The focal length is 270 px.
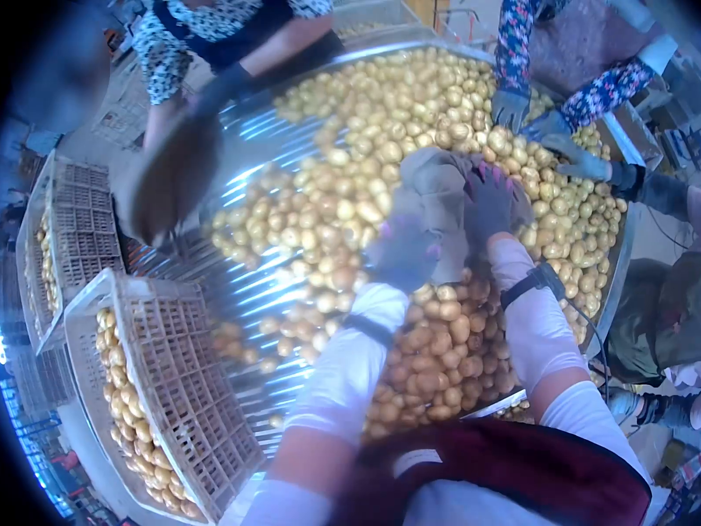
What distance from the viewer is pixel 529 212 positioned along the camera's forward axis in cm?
46.3

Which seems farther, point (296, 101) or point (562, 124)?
point (296, 101)

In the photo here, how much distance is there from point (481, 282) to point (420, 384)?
227 mm

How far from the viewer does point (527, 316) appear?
0.984 feet

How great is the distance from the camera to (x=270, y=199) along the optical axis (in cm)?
57.5

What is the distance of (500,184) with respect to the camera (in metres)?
0.432

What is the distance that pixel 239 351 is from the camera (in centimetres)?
57.0

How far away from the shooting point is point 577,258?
0.443 m

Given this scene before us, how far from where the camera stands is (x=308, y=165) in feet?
1.902

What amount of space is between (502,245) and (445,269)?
4.95 inches

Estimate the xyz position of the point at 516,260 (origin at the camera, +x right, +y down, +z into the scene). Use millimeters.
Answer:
(250, -5, 353)

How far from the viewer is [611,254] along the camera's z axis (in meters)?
0.456

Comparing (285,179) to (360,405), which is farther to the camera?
(285,179)

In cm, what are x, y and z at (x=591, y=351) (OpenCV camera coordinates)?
(54.1, 20.1, 40.1)

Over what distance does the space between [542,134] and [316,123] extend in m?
0.550

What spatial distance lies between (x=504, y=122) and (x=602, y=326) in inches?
21.60

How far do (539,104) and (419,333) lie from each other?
0.735 m

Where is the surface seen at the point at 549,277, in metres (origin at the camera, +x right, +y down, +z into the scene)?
(0.309, 0.021, 0.337)

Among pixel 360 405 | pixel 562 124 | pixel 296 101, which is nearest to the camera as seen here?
pixel 360 405

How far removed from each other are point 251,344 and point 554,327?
0.585 meters

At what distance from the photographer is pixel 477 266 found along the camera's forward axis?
18.47 inches

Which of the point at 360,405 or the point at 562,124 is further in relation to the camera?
the point at 562,124

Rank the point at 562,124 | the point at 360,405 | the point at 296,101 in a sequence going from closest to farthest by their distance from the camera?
the point at 360,405 < the point at 562,124 < the point at 296,101
